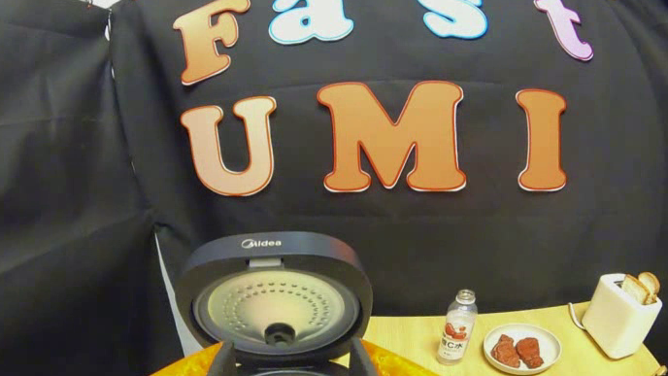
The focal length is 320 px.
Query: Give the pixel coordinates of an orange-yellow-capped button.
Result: no orange-yellow-capped button visible
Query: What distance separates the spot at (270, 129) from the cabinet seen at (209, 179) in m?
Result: can't see any cabinet
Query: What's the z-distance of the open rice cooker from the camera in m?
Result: 0.385 m
